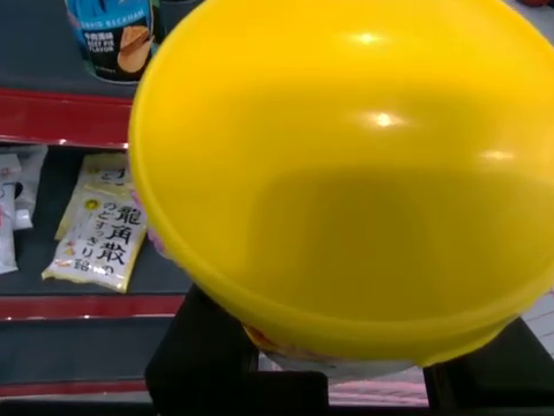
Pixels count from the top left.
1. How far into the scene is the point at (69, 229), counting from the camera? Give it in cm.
65 centimetres, roughly.
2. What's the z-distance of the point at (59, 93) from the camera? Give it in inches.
That's 12 inches.
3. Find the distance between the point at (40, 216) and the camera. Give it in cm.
That's 69 centimetres.
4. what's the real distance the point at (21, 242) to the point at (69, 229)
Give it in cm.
Close to 8 centimetres.
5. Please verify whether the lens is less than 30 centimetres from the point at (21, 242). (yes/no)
No.
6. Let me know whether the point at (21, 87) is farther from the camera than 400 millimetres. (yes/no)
No.
